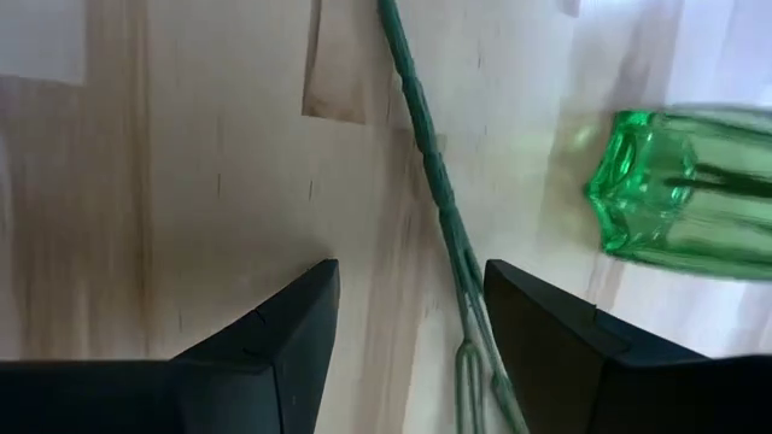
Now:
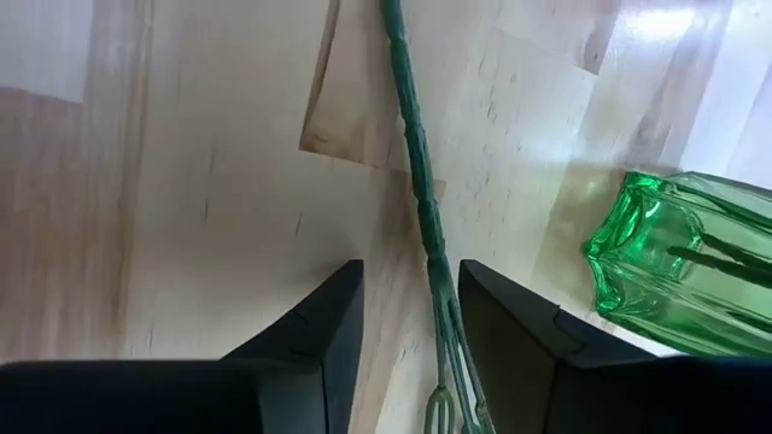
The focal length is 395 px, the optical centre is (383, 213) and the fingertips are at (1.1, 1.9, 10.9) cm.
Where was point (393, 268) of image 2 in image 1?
[406, 227]
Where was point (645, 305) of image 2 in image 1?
[651, 237]
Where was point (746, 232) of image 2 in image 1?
[740, 151]
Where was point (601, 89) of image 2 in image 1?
[581, 33]
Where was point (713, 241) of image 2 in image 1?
[708, 167]
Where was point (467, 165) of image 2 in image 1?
[464, 118]
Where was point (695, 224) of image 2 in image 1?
[688, 152]
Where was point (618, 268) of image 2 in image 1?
[620, 204]
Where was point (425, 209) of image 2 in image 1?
[430, 162]
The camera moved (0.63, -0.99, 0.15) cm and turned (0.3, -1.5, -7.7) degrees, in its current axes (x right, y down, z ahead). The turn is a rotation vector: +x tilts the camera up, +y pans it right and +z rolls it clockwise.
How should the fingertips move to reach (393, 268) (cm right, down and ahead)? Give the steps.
Same point in image 1: (406, 227)
Lens distortion: small
Without the rotation = (406, 227) rotated by (-0.3, 1.5, 7.7) degrees = (414, 233)
Parallax in y = 233 - 268 = -35 px
Pixels from centre = 233 - 213 = 20 px
Depth = (focal length * move down - pixels from centre * move ahead) / parallax = (395 * (-0.99) - 20 * 0.15) / (-35) = (-391.05 - 3) / (-35) = -394.05 / (-35) = 11.3 cm
Right of the camera = (x - centre x) * depth / focal length = (393 - 383) * 11.3 / 395 = 0.3 cm
Down from the camera = (y - centre y) * depth / focal length = (268 - 213) * 11.3 / 395 = 1.6 cm
From the fingertips = (right, down, depth) - fingertips = (0.3, 1.6, 11.3) - (1.1, 1.9, 10.9) = (-0.8, -0.3, 0.4) cm
If I closed now, would that point be between the fingertips? yes
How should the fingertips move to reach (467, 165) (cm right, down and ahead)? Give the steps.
Same point in image 1: (464, 118)
Lens distortion: small
Without the rotation = (464, 118) rotated by (-0.3, 1.5, 7.7) degrees = (487, 132)
Parallax in y = 132 - 165 = -33 px
Pixels from centre = 132 - 213 = -81 px
Depth = (focal length * move down - pixels from centre * move ahead) / parallax = (395 * (-0.99) - (-81) * 0.15) / (-33) = (-391.05 - (-12.15)) / (-33) = -378.9 / (-33) = 11.5 cm
Right of the camera = (x - centre x) * depth / focal length = (467 - 383) * 11.5 / 395 = 2.4 cm
Down from the camera = (y - centre y) * depth / focal length = (165 - 213) * 11.5 / 395 = -1.4 cm
From the fingertips = (right, down, depth) - fingertips = (2.4, -1.4, 11.5) - (1.1, 1.9, 10.9) = (1.3, -3.3, 0.6) cm
If I closed now, would that point be between the fingertips? no
